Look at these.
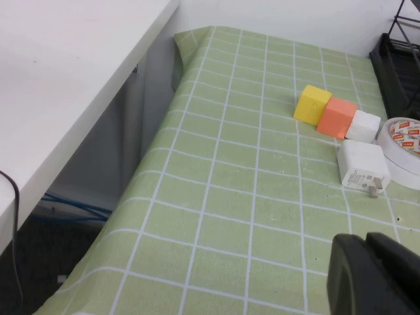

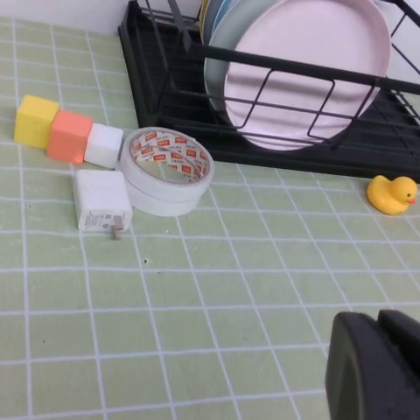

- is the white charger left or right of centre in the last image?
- left
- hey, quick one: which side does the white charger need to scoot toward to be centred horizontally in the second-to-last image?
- left
